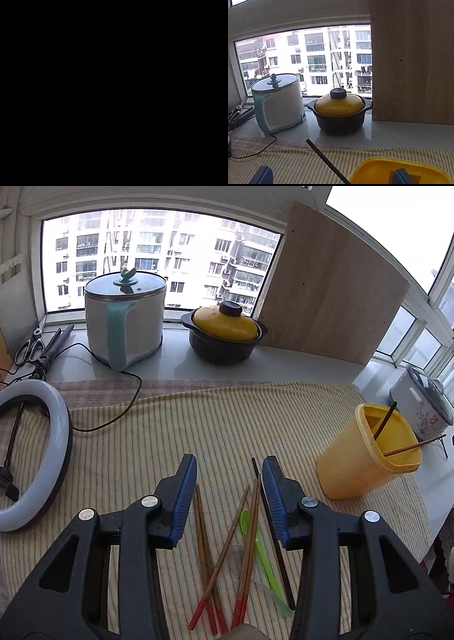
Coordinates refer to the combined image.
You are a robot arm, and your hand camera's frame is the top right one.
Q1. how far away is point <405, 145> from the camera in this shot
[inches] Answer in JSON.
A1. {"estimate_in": 19.2}

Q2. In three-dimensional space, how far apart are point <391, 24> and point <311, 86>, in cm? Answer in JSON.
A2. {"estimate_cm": 40.4}

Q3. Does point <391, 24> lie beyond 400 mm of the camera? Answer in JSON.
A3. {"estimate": true}

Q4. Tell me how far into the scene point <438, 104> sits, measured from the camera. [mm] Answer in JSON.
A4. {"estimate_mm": 548}

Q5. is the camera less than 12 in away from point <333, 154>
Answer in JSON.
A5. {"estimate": false}

